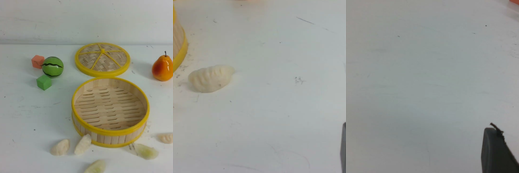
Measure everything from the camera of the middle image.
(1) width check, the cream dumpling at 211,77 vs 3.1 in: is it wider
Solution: No
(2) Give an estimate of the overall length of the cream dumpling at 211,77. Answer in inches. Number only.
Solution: 2.2
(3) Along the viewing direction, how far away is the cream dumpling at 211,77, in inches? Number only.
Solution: 12.1
